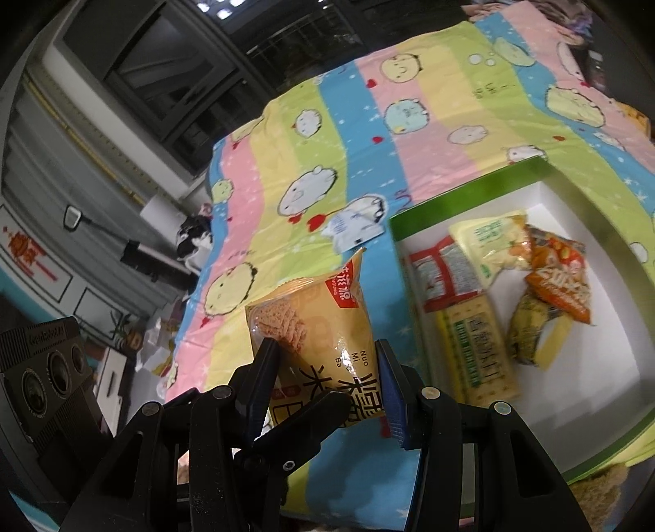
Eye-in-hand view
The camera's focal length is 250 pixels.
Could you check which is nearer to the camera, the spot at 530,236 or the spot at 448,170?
The spot at 530,236.
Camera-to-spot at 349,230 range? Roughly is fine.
34 cm.
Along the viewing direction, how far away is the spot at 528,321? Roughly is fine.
13 cm.
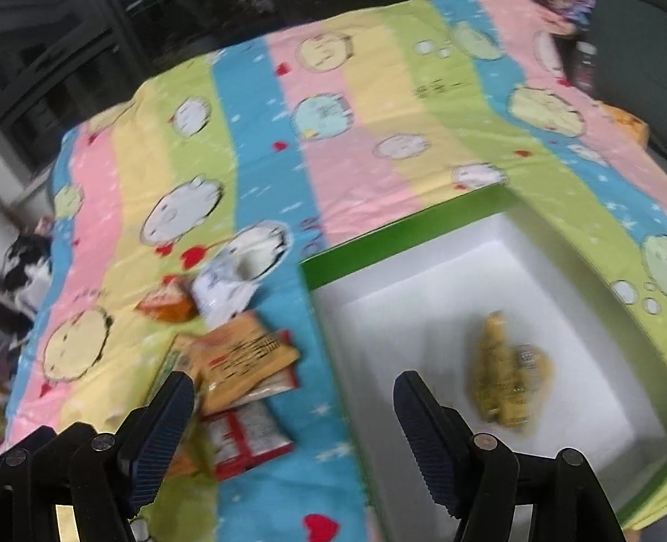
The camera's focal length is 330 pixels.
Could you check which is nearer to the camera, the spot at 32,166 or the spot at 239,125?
The spot at 239,125.
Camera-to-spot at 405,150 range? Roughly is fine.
46 cm.
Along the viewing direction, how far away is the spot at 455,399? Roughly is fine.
22 cm.
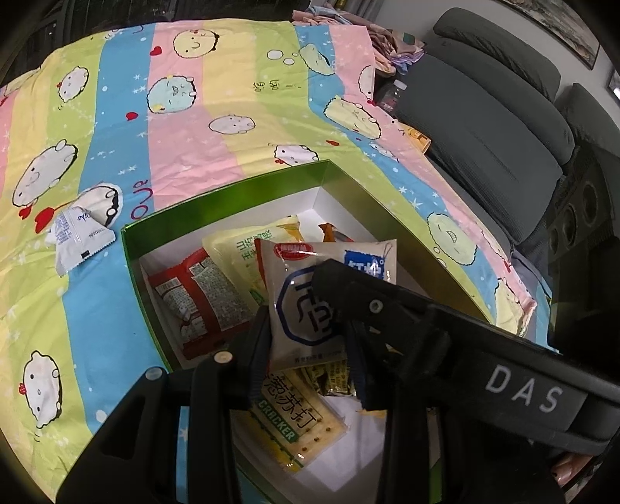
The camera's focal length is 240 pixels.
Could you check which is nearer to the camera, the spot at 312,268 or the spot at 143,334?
The spot at 312,268.
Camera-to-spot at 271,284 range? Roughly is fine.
12 cm.
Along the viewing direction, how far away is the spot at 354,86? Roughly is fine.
54 cm.
